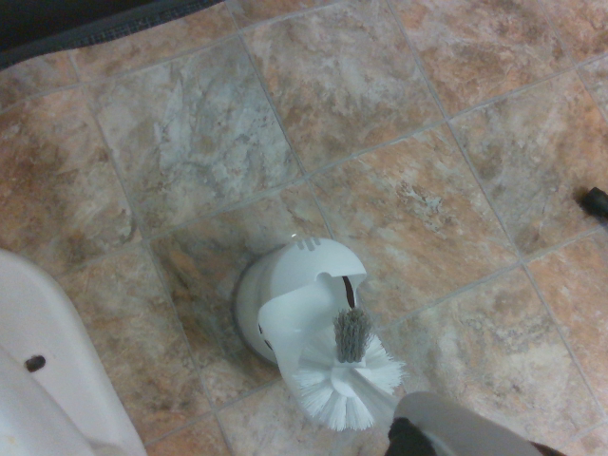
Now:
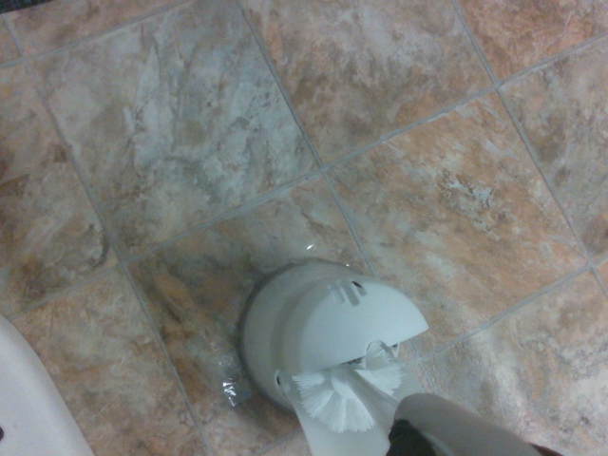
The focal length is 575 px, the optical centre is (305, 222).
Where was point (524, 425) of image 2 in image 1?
[463, 387]
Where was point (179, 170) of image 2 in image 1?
[193, 172]
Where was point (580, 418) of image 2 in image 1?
[512, 386]
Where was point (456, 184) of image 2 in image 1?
[412, 193]
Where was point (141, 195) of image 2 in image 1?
[163, 189]
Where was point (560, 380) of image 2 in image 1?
[495, 353]
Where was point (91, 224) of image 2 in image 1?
[123, 209]
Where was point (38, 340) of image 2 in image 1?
[76, 295]
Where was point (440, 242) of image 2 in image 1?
[397, 237]
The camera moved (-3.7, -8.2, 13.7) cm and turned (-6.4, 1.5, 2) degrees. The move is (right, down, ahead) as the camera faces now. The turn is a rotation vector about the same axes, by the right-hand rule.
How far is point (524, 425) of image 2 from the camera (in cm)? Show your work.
Same point in image 1: (463, 387)
Lens distortion: small
Without the rotation = (463, 387) rotated by (6.4, -1.5, -2) degrees = (448, 313)
Shift in y = 313 - 425 = -112 px
Pixels from centre = 313 - 222 = 91 px
Depth = (focal length * move down - pixels from centre * move ahead) / shift = (575 * (-8.2) - 91 * 13.7) / (-112) = (-4715 - 1246.7) / (-112) = -5961.7 / (-112) = 53.2 cm
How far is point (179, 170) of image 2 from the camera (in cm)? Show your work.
Same point in image 1: (193, 172)
Lens distortion: small
Without the rotation = (193, 172) rotated by (6.4, -1.5, -2) degrees = (173, 110)
Shift in y = 110 - 170 = -60 px
Pixels from centre = 110 - 222 = -112 px
Depth = (focal length * move down - pixels from centre * move ahead) / shift = (575 * (-8.2) - (-112) * 13.7) / (-60) = (-4715 - (-1534.4)) / (-60) = -3180.6 / (-60) = 53.0 cm
